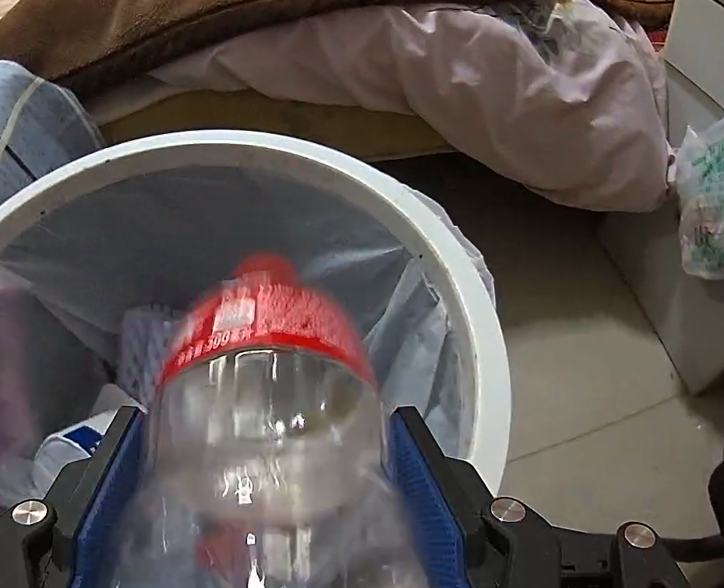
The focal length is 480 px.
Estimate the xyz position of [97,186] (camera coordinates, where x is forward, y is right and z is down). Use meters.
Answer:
(0.205, -0.128, -0.054)

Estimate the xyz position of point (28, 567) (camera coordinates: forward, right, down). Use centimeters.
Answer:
(5.1, -4.8, 4.3)

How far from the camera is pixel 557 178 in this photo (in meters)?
0.653

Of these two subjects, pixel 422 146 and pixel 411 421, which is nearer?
pixel 411 421

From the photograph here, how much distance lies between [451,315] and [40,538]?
14.4 centimetres

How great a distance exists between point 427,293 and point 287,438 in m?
0.109

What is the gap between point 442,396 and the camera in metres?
0.176

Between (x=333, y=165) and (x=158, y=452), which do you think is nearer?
(x=158, y=452)

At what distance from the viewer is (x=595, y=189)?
25.83 inches

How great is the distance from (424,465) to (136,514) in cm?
6.0

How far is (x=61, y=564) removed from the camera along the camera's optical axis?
0.187ft

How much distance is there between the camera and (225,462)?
0.085 m

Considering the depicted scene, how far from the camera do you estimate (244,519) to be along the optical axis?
7.8cm

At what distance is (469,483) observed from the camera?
0.291ft

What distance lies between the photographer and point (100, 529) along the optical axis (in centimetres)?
7.0

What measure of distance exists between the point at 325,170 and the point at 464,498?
158 mm

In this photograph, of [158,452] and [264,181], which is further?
[264,181]

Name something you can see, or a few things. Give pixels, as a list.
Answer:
- clear plastic bottle (267,475)
